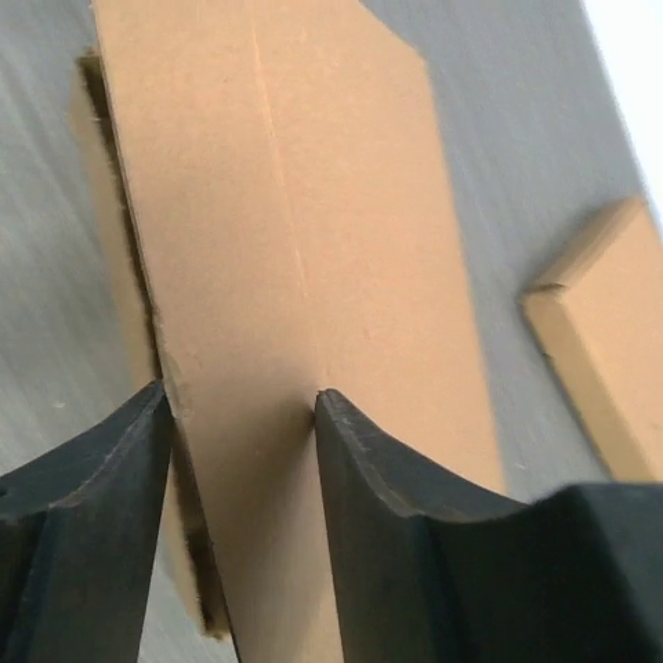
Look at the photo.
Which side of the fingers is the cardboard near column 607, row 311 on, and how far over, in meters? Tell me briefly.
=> Just about 0.263 metres to the right.
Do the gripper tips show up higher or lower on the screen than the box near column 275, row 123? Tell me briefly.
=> The gripper tips are lower in the image.
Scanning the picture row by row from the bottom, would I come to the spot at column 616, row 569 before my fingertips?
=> Yes.
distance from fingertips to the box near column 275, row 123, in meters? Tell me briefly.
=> I estimate 0.080 metres.
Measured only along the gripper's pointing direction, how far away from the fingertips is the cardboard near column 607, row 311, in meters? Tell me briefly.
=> Looks like 0.184 metres.
